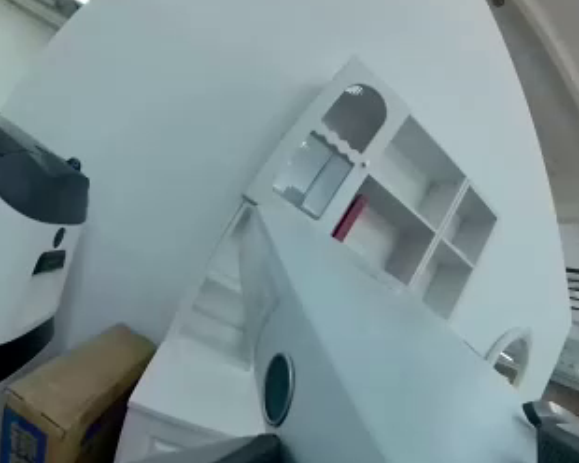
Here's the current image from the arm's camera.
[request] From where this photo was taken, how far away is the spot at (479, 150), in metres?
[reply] ~1.470 m
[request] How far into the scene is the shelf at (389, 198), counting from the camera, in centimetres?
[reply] ~109.9 cm
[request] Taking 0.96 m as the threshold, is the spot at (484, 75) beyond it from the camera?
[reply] Yes
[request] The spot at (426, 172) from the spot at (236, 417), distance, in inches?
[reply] ~51.1 in
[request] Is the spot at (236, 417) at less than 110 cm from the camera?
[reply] Yes
